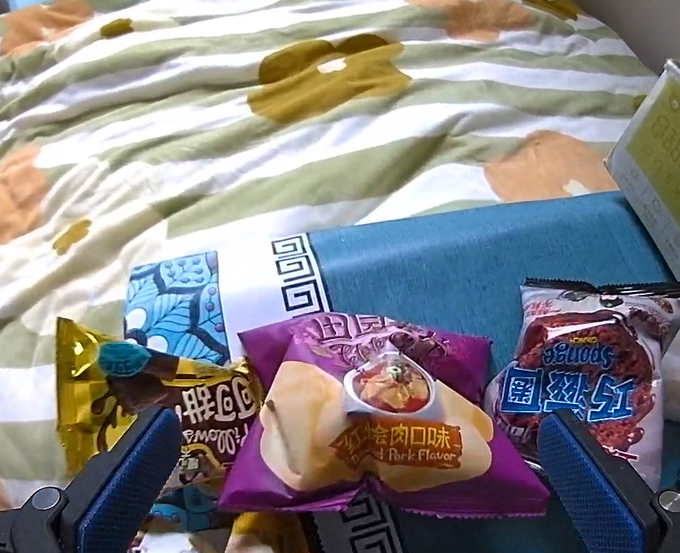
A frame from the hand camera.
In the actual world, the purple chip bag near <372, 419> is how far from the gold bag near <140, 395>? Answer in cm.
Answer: In the real scene, the purple chip bag near <372, 419> and the gold bag near <140, 395> are separated by 9.3 cm, point to point.
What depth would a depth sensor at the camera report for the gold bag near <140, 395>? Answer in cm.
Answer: The distance between the lens and the gold bag near <140, 395> is 15.6 cm.
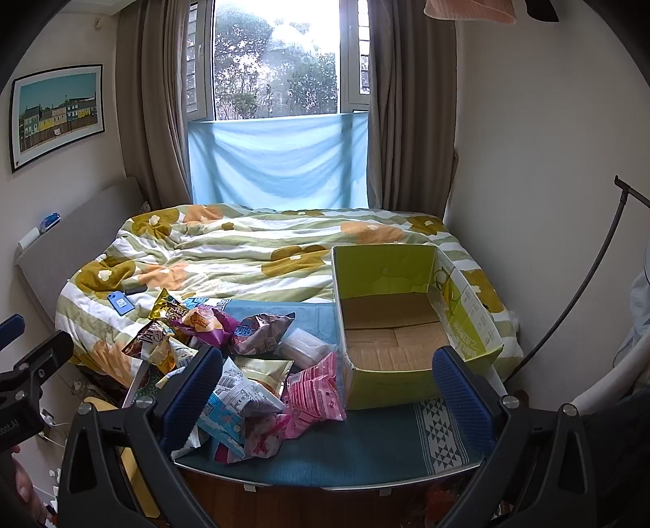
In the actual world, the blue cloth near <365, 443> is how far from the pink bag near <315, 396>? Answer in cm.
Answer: In the real scene, the blue cloth near <365, 443> and the pink bag near <315, 396> are separated by 11.6 cm, point to point.
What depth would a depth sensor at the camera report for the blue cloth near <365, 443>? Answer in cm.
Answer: The distance between the lens and the blue cloth near <365, 443> is 31.2 cm.
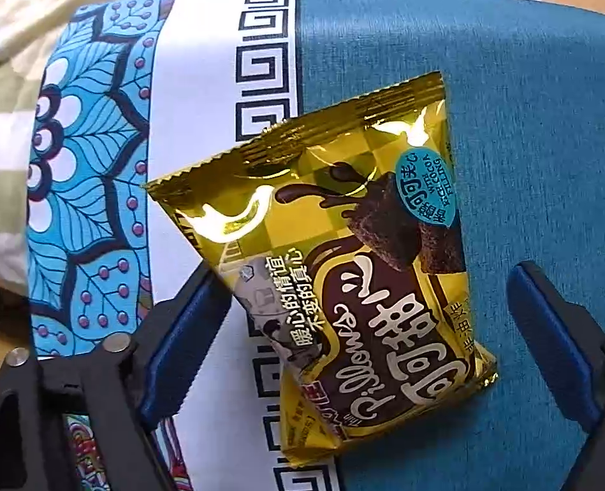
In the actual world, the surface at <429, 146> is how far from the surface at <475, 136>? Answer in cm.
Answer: In the real scene, the surface at <429, 146> and the surface at <475, 136> are separated by 6.5 cm, point to point.
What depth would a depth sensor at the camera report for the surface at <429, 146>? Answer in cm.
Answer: The distance between the lens and the surface at <429, 146> is 9.4 cm.
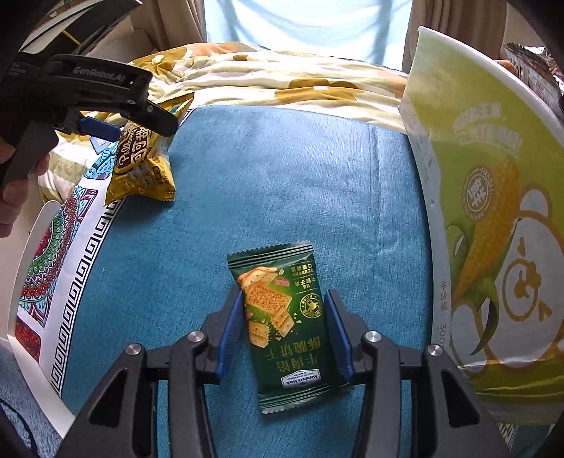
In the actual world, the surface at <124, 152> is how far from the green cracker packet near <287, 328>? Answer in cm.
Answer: In the real scene, the surface at <124, 152> and the green cracker packet near <287, 328> are separated by 19.4 cm, point to point.
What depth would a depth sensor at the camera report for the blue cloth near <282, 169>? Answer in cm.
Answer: The distance between the lens and the blue cloth near <282, 169> is 17.4 cm.
